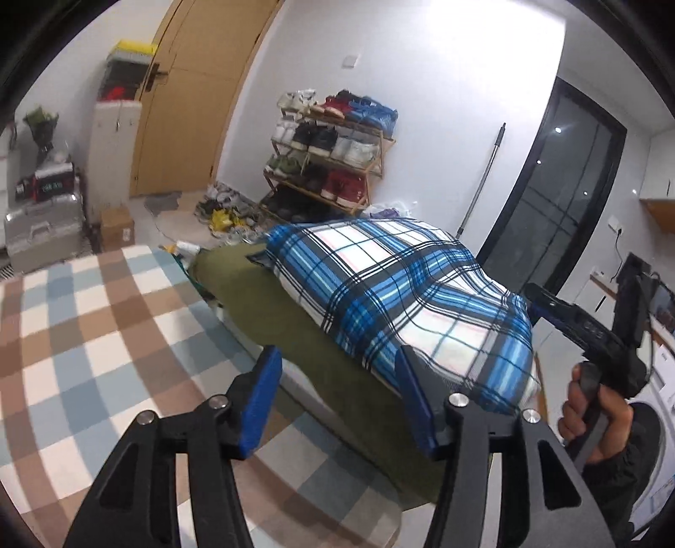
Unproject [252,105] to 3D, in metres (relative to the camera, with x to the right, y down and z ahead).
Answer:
(-0.716, -1.531, 1.729)

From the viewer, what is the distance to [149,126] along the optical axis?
110.9cm

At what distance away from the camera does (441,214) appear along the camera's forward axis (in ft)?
3.84

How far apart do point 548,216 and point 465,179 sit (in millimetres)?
585

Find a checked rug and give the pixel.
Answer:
(85, 337)

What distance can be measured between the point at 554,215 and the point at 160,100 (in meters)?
2.49

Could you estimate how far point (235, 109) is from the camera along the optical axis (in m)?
1.68

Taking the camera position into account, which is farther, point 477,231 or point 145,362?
point 477,231

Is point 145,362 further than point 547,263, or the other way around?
point 547,263

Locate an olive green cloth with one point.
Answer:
(270, 304)

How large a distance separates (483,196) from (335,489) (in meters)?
1.27

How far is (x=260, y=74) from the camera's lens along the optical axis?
63.16 inches

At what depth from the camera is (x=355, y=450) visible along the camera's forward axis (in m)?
0.15

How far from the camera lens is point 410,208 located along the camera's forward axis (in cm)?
125.5

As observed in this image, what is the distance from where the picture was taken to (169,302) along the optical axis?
202 millimetres

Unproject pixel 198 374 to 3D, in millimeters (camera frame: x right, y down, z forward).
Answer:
(-97, 61, 159)

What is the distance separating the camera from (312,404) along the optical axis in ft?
0.53

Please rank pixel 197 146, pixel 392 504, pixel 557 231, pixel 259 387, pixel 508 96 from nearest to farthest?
1. pixel 259 387
2. pixel 392 504
3. pixel 508 96
4. pixel 557 231
5. pixel 197 146

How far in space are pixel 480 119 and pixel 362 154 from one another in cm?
63.3
